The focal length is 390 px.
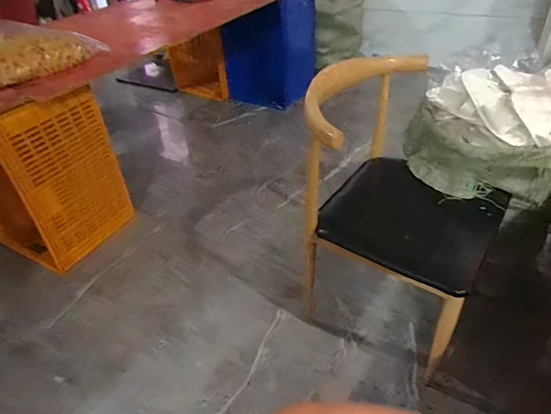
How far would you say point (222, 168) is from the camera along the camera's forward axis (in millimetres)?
2322

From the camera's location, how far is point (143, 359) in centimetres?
126.4

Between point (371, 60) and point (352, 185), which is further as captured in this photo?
point (352, 185)

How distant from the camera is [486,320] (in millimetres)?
1287

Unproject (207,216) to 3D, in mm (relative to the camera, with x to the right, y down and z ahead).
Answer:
(-328, 44, 1903)

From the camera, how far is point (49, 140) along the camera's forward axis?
4.395 feet

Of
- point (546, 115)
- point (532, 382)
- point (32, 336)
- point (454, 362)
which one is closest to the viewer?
point (546, 115)

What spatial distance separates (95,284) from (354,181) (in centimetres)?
100.2

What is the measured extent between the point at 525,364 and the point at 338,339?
1.786 ft

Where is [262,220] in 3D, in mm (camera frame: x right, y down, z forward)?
(-59, 61, 1840)

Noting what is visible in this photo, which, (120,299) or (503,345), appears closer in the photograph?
(503,345)

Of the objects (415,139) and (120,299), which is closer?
(415,139)

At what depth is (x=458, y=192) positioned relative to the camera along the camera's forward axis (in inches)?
41.70

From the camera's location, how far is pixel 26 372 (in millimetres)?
1442

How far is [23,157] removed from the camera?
4.140ft

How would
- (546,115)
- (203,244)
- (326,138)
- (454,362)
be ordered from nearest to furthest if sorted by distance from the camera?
(326,138)
(546,115)
(454,362)
(203,244)

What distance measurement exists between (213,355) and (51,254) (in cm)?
76.1

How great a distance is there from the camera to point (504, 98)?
100.2 cm

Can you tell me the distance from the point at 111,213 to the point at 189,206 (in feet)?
1.163

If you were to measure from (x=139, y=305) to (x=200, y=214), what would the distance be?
0.548 meters

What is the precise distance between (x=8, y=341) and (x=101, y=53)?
1.148 m

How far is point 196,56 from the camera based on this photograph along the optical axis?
2584 millimetres

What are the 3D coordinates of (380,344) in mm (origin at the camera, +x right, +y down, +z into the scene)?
(318, 417, 1196)
